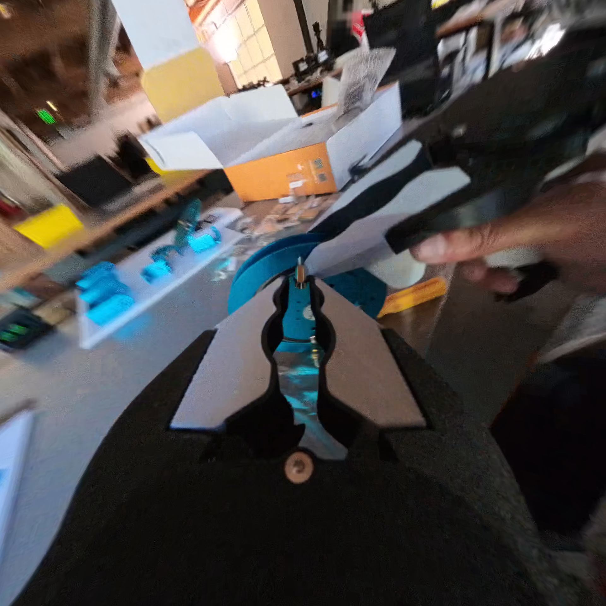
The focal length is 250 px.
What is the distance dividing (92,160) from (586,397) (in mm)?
2702

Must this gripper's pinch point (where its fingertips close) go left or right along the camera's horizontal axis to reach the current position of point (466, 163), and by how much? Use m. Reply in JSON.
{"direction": "right", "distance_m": 0.074}

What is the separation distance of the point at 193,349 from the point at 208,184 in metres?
1.418

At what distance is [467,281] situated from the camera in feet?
0.784

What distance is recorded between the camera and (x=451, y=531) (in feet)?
0.142

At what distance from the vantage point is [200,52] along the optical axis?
107.6 cm

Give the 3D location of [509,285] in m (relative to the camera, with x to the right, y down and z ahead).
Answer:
(0.133, -0.011, 0.163)

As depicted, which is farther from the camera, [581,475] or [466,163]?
[581,475]

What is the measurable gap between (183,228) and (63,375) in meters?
0.331

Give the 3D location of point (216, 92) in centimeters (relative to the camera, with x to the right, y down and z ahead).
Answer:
(-39.9, -97.5, 118.0)

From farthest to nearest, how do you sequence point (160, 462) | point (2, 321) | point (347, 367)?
point (2, 321), point (347, 367), point (160, 462)

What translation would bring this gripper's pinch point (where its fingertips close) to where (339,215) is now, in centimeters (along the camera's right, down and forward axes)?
(2.3, -4.1, 0.8)

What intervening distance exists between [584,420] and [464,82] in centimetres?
426.3

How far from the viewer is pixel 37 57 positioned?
4876mm

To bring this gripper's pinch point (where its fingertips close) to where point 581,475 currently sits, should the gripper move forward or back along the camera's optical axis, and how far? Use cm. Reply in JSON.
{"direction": "forward", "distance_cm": 5.0}

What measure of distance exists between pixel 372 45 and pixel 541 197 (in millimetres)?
2490

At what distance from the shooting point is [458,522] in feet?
0.145

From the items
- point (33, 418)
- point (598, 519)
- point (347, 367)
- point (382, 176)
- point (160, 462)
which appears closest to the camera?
point (160, 462)

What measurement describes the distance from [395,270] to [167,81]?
140.7cm

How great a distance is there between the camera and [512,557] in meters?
0.041

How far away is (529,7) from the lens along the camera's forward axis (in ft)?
8.784

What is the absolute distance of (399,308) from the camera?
0.238 metres

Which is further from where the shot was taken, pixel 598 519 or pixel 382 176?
pixel 598 519

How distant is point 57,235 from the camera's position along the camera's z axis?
118.5cm

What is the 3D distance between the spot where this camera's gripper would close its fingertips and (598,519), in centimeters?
27.4

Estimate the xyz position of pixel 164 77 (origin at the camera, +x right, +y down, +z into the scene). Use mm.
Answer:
(-565, -921, 1037)

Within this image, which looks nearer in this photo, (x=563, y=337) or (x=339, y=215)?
(x=339, y=215)
